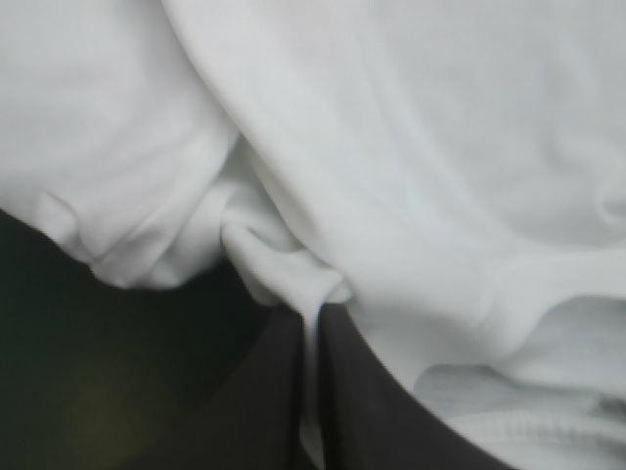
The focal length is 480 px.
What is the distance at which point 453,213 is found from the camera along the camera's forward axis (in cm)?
14.1

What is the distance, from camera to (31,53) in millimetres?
121

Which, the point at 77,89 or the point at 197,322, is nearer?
the point at 77,89

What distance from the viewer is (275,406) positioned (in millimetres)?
74

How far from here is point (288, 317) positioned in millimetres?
106

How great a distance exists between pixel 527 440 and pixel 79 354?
0.509 ft

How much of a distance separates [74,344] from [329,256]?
118 millimetres

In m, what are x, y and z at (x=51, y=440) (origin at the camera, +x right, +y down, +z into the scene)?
(-0.094, 0.084, 0.179)

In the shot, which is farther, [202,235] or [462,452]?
[202,235]

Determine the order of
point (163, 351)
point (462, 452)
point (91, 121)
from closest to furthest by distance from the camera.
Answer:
1. point (462, 452)
2. point (91, 121)
3. point (163, 351)

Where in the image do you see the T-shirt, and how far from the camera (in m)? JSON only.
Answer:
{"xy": [391, 166], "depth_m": 0.136}

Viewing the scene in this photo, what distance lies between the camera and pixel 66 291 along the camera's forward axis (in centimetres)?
18.5

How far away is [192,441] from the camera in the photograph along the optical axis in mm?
64

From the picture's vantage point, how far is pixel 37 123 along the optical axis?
0.120 m

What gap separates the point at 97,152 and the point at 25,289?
95 millimetres

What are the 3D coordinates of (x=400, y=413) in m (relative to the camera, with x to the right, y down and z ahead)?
(0.013, 0.030, 0.072)

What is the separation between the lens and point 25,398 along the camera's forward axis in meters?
0.181

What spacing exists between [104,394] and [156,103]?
0.386 ft
